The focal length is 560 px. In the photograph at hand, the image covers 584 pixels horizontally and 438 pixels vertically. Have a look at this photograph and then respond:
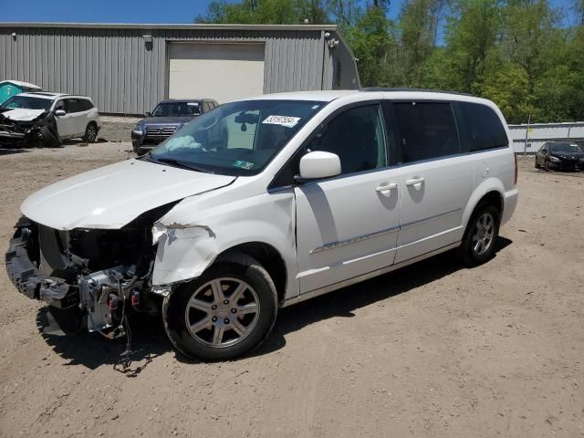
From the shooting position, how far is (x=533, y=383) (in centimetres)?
351

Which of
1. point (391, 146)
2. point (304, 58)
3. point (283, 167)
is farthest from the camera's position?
point (304, 58)

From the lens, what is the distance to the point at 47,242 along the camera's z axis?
3.79 m

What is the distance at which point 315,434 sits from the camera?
2.96 meters

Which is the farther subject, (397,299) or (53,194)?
(397,299)

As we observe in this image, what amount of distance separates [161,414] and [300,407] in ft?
2.59

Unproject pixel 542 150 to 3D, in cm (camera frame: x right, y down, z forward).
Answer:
(1088, -299, 2412)

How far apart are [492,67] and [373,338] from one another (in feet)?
162

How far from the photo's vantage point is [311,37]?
2148 cm

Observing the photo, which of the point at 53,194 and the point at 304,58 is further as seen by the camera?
the point at 304,58

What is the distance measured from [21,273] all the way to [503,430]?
10.2ft

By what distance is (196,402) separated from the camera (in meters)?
3.21

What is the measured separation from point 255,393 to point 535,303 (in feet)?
9.54

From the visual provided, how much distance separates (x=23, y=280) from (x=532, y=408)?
323 cm

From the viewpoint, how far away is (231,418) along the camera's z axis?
10.1 feet

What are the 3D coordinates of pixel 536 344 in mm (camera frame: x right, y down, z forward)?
(1795, 923, 4086)

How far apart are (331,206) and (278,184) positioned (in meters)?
0.47

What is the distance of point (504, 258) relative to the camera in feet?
21.0

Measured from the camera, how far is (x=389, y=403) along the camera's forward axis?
3246 mm

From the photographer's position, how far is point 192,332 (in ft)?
11.6

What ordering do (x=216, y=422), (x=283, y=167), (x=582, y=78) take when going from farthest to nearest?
(x=582, y=78) → (x=283, y=167) → (x=216, y=422)

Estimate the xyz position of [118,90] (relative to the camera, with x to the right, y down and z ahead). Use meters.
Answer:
(-7.36, -5.43, 23.52)

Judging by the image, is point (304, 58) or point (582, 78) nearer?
point (304, 58)
